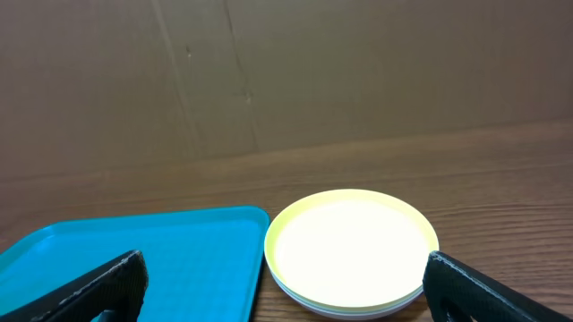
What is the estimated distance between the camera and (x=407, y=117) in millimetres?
559

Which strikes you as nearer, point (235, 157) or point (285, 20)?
point (285, 20)

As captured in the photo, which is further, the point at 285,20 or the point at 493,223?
the point at 285,20

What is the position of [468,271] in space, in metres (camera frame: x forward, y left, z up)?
(0.076, -0.049, -0.029)

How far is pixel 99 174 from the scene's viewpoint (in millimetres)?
682

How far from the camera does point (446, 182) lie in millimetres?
421

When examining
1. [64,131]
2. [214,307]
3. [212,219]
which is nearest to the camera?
[214,307]

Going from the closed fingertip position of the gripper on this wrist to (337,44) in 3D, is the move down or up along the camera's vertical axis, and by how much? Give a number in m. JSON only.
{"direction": "up", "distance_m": 0.242}

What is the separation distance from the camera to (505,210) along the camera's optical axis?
0.349 m

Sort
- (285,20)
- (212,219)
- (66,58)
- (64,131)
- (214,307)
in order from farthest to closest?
(64,131)
(66,58)
(285,20)
(212,219)
(214,307)

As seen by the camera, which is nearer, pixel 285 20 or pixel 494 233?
pixel 494 233

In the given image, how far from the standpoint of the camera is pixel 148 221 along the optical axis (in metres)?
0.456

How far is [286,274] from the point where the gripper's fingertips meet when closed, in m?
0.228

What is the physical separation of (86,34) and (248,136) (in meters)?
0.379

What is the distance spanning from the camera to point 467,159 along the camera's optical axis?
1.520ft

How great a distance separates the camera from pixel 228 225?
1.371 ft

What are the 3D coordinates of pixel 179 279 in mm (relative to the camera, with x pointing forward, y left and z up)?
(342, 123, -142)

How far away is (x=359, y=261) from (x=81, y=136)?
0.697 metres

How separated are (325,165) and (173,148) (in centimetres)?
35.6

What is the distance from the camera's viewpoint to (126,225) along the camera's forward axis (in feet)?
1.505

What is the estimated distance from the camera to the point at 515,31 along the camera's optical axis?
473 millimetres

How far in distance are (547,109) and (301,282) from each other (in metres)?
0.552

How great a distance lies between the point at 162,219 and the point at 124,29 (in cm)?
38.0

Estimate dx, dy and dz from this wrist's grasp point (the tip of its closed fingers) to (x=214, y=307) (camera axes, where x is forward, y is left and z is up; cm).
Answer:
(20.3, 7.2, -11.8)

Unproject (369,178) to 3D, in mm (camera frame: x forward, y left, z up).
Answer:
(467, -137, -30)

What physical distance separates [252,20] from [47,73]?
0.473 m

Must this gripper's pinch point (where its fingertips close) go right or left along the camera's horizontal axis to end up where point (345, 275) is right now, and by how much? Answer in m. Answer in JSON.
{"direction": "right", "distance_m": 0.063}
